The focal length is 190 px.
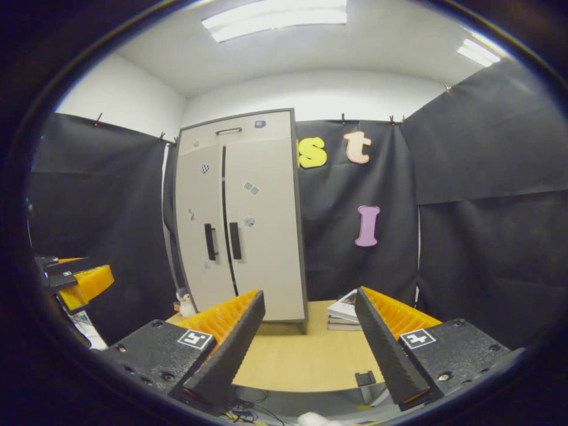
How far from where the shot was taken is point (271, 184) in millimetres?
648

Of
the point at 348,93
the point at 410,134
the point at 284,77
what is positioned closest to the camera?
the point at 410,134

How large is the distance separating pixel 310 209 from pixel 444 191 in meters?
0.841

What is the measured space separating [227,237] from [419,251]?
3.905ft

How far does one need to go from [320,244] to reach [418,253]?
695 mm

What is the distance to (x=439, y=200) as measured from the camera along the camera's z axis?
0.793 m

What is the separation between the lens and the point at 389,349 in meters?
0.057

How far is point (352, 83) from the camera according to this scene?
1.269 m

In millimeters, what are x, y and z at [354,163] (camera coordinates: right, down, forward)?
(465, -380, 1153)

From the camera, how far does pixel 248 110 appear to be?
1.550 m

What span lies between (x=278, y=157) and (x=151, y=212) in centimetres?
109.3

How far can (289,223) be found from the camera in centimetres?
64.9

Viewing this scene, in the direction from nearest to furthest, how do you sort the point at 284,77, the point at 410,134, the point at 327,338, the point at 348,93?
the point at 327,338
the point at 410,134
the point at 348,93
the point at 284,77

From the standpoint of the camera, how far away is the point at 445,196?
0.744 meters

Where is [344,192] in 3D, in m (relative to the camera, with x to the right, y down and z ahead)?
(0.386, -0.152, 1.162)

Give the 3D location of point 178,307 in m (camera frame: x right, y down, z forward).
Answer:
(-0.591, 0.565, 0.773)

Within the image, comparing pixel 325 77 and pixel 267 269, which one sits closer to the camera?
pixel 267 269

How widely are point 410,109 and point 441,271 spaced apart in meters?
1.508

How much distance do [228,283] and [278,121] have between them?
0.745m

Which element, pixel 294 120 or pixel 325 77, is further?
pixel 325 77

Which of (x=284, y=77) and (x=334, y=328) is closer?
(x=334, y=328)

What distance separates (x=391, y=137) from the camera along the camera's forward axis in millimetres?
1108

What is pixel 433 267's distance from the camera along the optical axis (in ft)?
2.775
